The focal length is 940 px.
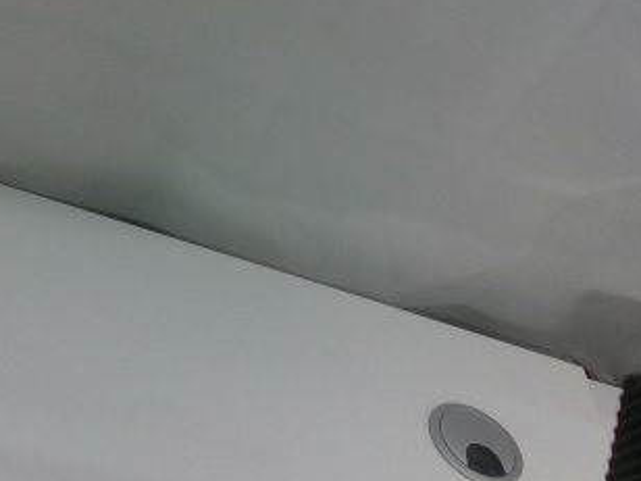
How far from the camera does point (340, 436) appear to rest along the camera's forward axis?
0.526 metres

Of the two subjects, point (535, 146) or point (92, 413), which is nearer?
point (92, 413)

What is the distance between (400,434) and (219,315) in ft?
0.403

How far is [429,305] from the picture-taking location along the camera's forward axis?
0.700 m

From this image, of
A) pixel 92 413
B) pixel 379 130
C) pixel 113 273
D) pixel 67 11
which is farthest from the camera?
pixel 379 130

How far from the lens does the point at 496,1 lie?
0.546 metres

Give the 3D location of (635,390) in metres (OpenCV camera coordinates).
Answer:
(0.037, 0.018, 0.120)

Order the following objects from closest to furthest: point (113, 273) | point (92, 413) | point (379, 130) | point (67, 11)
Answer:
point (92, 413), point (67, 11), point (113, 273), point (379, 130)

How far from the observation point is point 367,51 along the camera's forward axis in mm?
555

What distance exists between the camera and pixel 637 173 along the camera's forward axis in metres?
0.650

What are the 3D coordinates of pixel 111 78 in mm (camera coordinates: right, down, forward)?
(-123, -97, 546)

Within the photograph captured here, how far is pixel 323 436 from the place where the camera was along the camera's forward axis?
0.520 metres

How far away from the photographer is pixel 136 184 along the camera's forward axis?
1.965 feet

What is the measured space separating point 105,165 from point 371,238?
0.617 ft

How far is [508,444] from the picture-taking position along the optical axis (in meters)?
0.582

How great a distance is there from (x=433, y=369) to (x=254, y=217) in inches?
5.84

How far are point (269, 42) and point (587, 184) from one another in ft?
0.787

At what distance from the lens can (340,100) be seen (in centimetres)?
57.5

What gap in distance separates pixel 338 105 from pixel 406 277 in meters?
0.157

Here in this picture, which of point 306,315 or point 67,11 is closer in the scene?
point 67,11

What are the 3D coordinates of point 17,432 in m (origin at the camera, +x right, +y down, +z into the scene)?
(-0.140, 0.090, 0.427)

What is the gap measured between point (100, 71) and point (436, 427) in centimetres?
28.4

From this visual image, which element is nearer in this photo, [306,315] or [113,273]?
[113,273]
